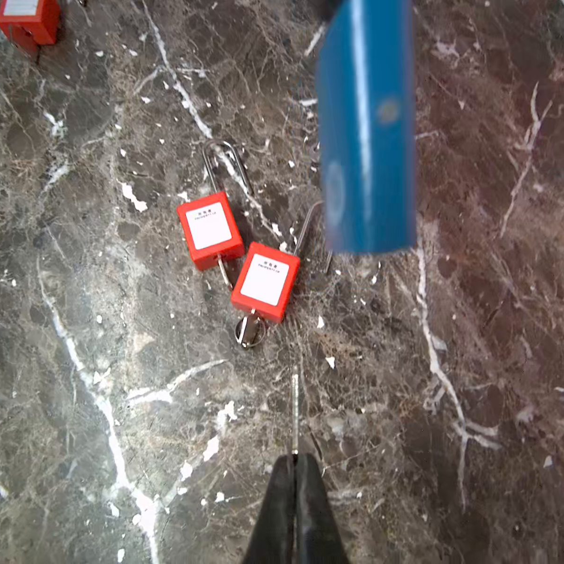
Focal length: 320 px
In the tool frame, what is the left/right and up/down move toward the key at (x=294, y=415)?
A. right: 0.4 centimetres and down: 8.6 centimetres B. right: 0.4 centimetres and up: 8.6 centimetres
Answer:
A. right: 0.4 centimetres and down: 8.6 centimetres
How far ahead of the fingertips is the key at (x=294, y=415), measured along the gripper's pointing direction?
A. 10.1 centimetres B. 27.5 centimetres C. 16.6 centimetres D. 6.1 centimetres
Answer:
A. 10.1 centimetres
